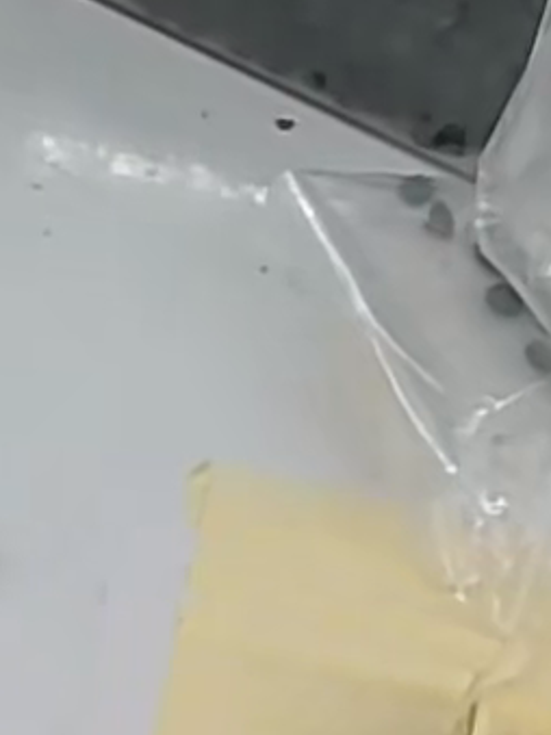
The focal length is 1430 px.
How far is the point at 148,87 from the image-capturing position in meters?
0.34

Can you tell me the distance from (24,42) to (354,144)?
85 millimetres

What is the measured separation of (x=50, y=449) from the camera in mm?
292

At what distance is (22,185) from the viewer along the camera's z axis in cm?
32.8

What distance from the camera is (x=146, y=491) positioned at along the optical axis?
28.7cm

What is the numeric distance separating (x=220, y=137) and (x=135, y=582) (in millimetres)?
115

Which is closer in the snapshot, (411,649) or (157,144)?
(411,649)

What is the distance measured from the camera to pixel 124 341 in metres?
0.31

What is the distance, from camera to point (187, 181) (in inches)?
13.04

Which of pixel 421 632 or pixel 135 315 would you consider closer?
pixel 421 632

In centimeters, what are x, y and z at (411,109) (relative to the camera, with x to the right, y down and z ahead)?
(3.2, -6.0, 34.1)

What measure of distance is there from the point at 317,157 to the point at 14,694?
14.3 cm

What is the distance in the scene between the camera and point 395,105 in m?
0.34

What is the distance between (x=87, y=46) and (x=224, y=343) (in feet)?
0.30

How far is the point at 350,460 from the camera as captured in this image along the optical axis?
0.951 feet

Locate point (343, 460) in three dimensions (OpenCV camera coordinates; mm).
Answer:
(14, 19, 290)

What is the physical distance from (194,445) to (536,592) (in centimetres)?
7.5

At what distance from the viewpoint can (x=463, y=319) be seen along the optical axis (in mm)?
311

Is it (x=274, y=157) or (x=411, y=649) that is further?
(x=274, y=157)

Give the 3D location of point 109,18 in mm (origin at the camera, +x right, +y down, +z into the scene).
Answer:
(-40, -85, 355)

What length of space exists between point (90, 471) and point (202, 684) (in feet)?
0.17
